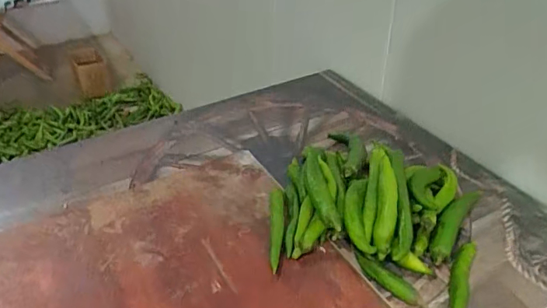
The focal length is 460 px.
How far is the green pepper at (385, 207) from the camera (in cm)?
54.6
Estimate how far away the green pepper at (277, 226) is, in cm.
56.5
